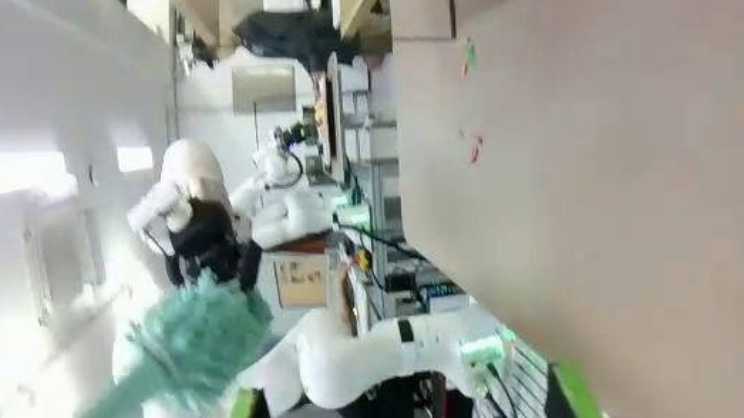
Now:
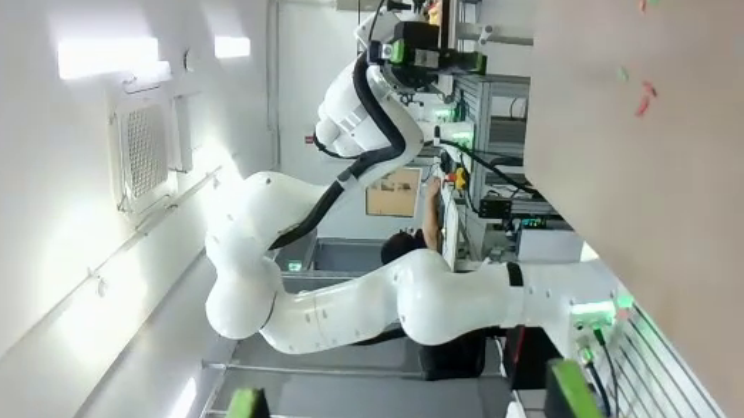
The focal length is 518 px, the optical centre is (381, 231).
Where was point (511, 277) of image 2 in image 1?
[401, 332]
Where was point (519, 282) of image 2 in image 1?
[410, 335]
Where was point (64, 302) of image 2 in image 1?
out of view
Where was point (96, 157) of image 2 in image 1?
[14, 273]
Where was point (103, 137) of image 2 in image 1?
[19, 253]
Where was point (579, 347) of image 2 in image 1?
[476, 383]
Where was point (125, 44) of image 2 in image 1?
[34, 161]
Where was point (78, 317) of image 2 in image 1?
out of view
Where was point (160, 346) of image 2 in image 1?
out of view
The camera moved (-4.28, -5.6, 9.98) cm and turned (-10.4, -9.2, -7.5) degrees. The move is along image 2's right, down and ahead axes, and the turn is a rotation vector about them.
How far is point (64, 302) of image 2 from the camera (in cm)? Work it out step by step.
In image 1: out of view, so can't triangulate
Estimated depth: about 206.5 cm
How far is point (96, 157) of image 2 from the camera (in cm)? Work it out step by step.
In image 1: (14, 273)
Lens distortion: too large to triangulate
Estimated depth: about 232.6 cm
